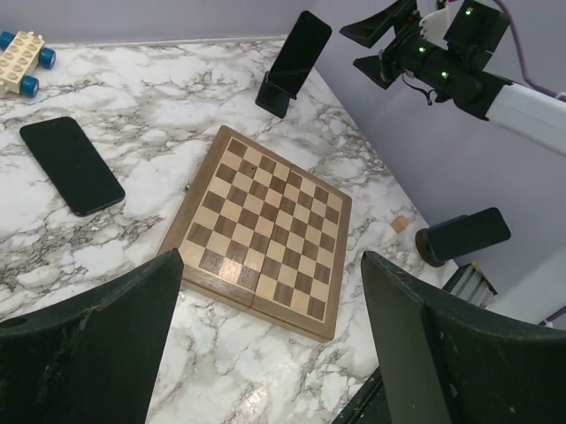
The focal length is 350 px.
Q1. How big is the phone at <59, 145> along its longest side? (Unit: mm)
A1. 148 mm.

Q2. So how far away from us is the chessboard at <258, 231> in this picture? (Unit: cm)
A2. 54.3 cm.

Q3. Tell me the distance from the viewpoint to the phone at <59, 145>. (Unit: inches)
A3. 18.3 in.

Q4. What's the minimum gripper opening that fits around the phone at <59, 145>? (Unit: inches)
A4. 2.8 in.

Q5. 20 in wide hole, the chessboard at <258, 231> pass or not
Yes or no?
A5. Yes.

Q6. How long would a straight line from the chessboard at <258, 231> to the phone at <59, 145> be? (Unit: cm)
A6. 30.2 cm.

